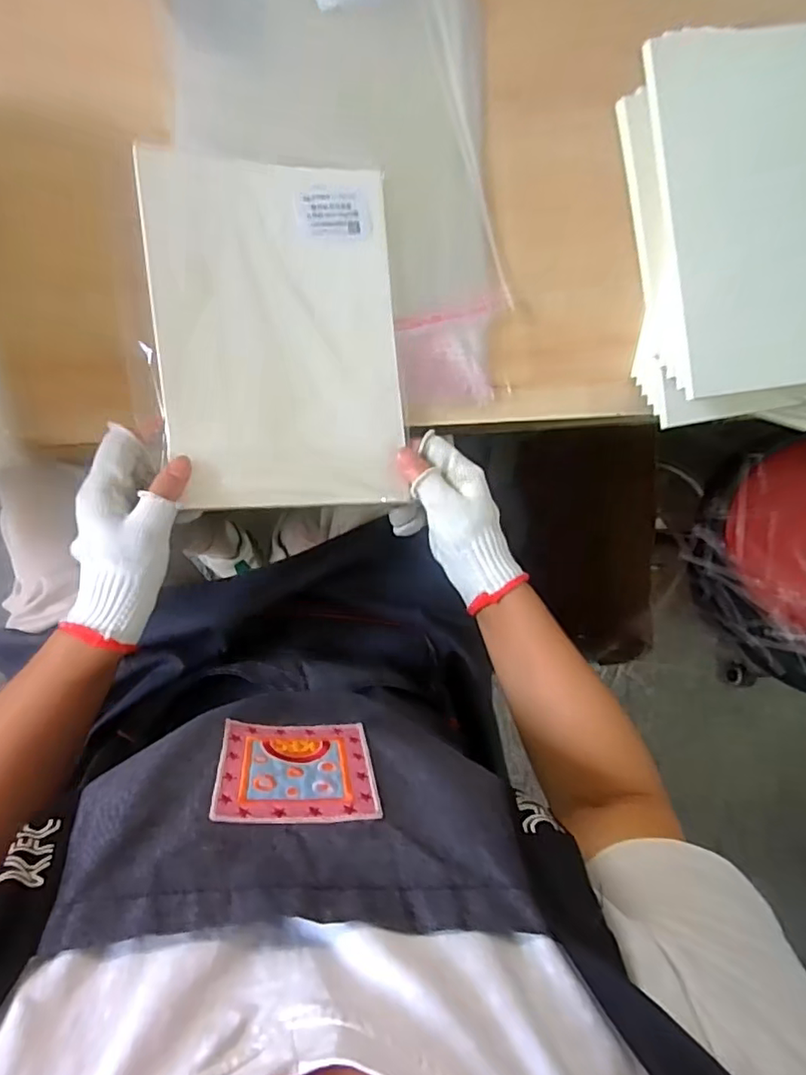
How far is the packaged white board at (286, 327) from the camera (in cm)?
42.8
